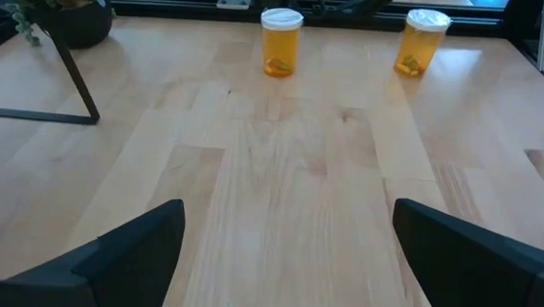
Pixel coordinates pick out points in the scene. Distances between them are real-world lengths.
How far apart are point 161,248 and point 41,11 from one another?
0.811 ft

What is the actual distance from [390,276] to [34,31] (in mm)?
554

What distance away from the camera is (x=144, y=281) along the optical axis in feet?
0.253

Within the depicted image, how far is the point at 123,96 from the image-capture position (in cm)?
34.1

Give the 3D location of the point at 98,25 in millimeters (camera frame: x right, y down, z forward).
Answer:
(-229, -168, 402)

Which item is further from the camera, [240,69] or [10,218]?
[240,69]

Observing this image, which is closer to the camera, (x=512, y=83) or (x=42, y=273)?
(x=42, y=273)

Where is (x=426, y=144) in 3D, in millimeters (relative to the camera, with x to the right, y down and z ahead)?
(149, -9, 302)

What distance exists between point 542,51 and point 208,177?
45.3 centimetres

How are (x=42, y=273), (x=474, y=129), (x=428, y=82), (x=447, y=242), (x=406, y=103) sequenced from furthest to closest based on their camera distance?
(x=428, y=82) → (x=406, y=103) → (x=474, y=129) → (x=447, y=242) → (x=42, y=273)

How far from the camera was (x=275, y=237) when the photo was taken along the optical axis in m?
0.224

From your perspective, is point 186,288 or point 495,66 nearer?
point 186,288

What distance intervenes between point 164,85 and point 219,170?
152 millimetres

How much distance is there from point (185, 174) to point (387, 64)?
11.77 inches

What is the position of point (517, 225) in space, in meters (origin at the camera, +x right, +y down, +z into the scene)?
(0.188, 0.055, 0.239)

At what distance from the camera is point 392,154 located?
291mm

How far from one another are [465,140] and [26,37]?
0.570 m

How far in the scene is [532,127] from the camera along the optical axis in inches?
12.85

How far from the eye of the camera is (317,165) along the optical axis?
27.7 centimetres

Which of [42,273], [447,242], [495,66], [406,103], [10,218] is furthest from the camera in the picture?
[495,66]

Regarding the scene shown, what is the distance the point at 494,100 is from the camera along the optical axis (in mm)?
359

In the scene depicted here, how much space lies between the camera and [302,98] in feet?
1.145

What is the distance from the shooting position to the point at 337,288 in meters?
0.199
